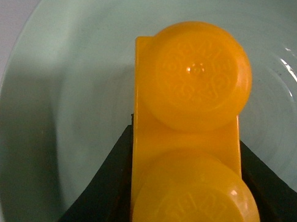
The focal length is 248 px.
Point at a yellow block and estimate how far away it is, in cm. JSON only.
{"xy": [193, 130], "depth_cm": 6.6}
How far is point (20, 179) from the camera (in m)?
0.092
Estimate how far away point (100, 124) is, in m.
0.109
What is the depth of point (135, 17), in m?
0.113
